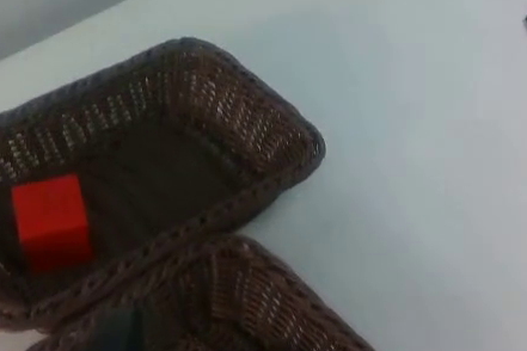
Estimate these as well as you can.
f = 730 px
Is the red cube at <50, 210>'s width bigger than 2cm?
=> Yes.
